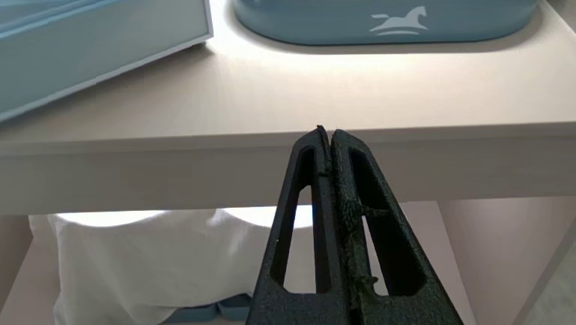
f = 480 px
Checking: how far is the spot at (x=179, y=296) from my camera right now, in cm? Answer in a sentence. The distance between the camera and the spot at (x=179, y=296) comes out to 74.0 cm.
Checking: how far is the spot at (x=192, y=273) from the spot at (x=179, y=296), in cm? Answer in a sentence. As the crow flies, the spot at (x=192, y=273) to the spot at (x=179, y=296) is 5.8 cm.
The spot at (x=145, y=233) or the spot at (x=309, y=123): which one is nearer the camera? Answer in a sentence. From the camera's viewpoint, the closer of the spot at (x=145, y=233) and the spot at (x=309, y=123) is the spot at (x=309, y=123).
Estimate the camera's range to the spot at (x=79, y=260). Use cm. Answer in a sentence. The spot at (x=79, y=260) is at a depth of 69.5 cm.
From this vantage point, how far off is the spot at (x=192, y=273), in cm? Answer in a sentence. From the viewpoint of this photo, the spot at (x=192, y=273) is 71.0 cm away.
